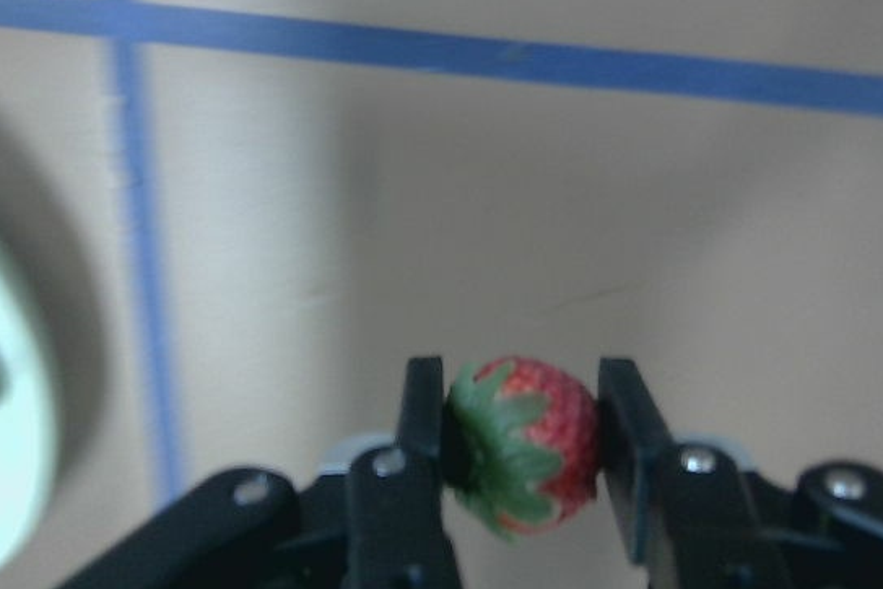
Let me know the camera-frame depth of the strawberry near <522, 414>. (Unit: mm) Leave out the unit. 131
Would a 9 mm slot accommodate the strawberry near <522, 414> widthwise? no
